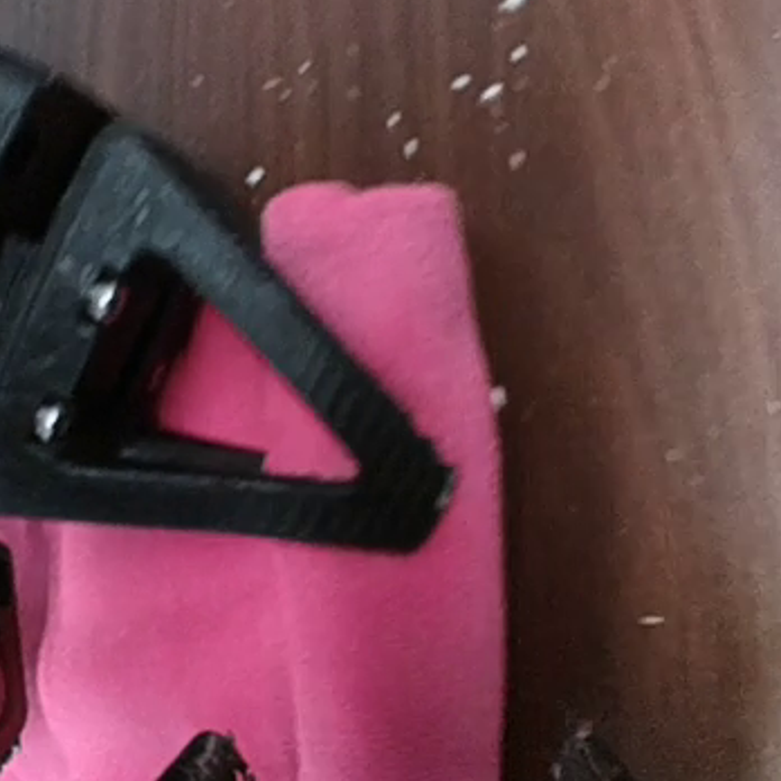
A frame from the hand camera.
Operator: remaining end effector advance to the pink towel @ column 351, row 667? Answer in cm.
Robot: 3.0 centimeters.
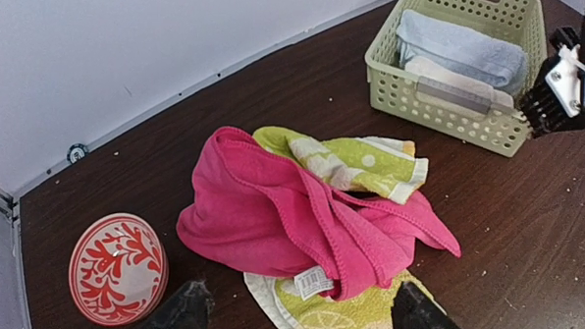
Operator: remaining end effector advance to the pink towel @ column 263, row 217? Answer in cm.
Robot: 15.3 centimeters.
